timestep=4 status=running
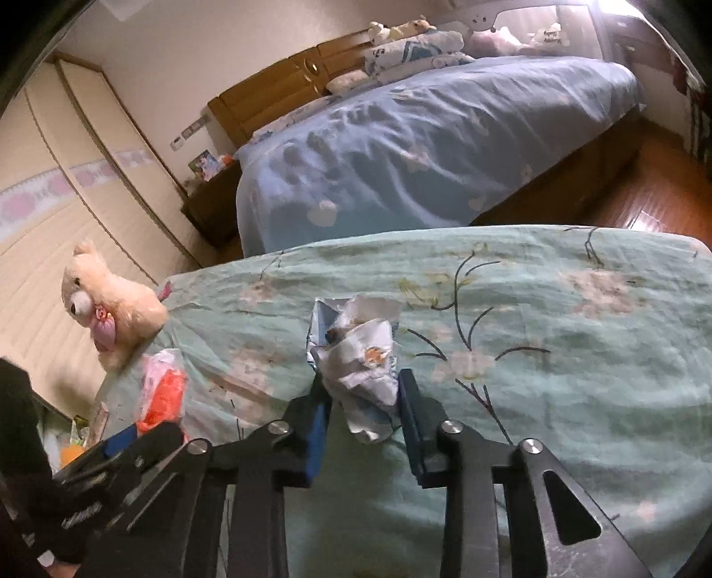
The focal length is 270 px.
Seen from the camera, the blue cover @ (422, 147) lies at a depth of 12.9in.
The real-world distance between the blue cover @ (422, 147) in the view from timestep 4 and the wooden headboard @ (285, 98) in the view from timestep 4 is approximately 80.3in.
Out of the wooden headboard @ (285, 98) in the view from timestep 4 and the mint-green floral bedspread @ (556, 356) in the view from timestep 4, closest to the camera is the mint-green floral bedspread.
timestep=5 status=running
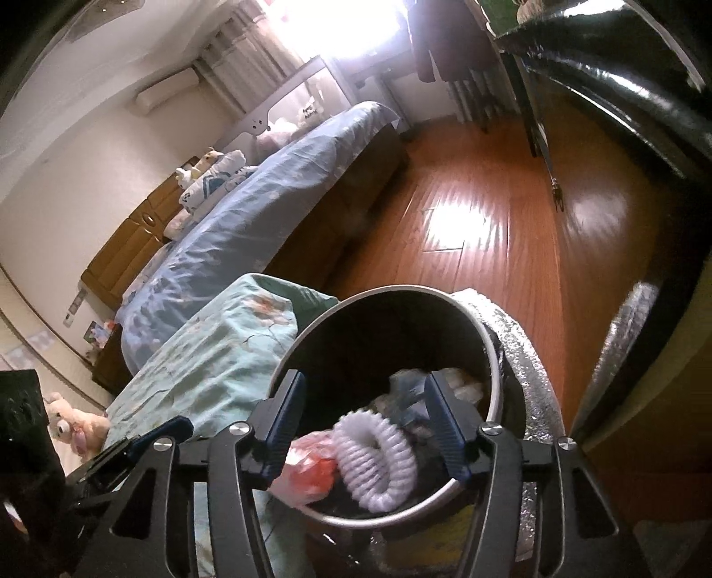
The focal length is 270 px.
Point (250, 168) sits 66.4in from the camera.
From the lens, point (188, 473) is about 2.5in away.
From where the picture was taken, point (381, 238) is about 47.3in away.
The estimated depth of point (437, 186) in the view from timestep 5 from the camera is 50.1in.
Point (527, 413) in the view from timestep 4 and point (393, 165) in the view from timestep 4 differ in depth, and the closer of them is point (527, 413) in the view from timestep 4.
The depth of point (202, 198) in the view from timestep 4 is 63.7in.
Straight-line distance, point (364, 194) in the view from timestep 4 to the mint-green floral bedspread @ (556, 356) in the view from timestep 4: 11.5in.
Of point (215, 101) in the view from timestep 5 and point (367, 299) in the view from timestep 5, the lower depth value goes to point (367, 299) in the view from timestep 5.
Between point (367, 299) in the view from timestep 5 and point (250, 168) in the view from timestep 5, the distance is 75.2in.
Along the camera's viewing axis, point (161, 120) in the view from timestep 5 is 73.7in out.
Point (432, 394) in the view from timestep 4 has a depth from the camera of 4.6in.
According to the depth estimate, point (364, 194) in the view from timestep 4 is 12.9in from the camera.
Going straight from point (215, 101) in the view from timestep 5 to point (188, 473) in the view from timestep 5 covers 151.5in.
